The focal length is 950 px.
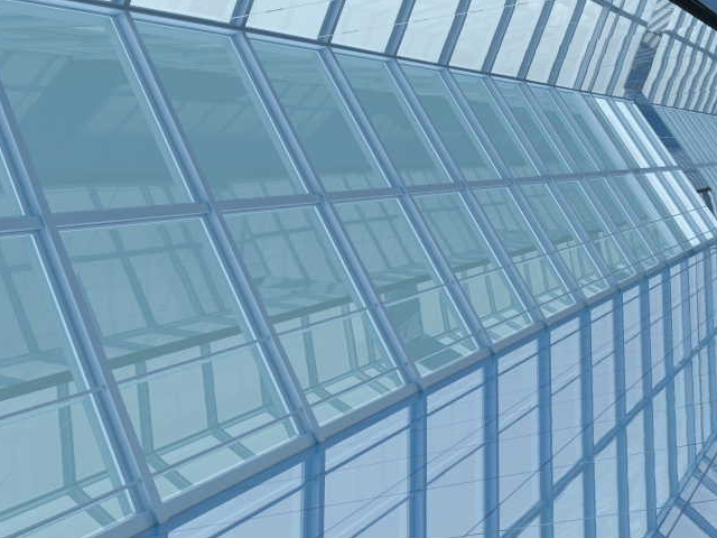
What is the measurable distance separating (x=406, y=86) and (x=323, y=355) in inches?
1081

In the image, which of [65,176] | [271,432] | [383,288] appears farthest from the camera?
[65,176]

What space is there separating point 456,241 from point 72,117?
1032 inches

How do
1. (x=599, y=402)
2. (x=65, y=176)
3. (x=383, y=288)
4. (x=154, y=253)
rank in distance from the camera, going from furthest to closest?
(x=65, y=176)
(x=154, y=253)
(x=383, y=288)
(x=599, y=402)

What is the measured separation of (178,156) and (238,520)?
4043mm

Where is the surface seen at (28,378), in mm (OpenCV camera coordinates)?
(-16845, 5122, 53423)

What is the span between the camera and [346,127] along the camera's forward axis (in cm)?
4008

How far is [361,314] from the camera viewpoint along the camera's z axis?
129 ft

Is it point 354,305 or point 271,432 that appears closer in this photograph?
point 354,305

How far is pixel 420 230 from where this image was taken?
1272 cm

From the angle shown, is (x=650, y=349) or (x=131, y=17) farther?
(x=131, y=17)

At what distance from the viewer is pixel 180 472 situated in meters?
48.9

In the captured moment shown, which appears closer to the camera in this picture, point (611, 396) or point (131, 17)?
point (611, 396)

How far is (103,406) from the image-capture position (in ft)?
24.4

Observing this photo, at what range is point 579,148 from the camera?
3689 centimetres

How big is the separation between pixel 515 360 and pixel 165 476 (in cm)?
4077

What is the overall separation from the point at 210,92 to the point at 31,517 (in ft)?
75.5

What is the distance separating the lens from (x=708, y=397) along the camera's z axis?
606 centimetres

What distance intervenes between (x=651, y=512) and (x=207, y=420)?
44.3m

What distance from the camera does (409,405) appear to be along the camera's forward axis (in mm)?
9731

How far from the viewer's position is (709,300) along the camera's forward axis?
11.5 metres

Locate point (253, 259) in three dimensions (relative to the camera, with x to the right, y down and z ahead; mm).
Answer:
(-4645, -545, 44285)

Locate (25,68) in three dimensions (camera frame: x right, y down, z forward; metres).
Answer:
(-18.58, -10.94, 53.00)
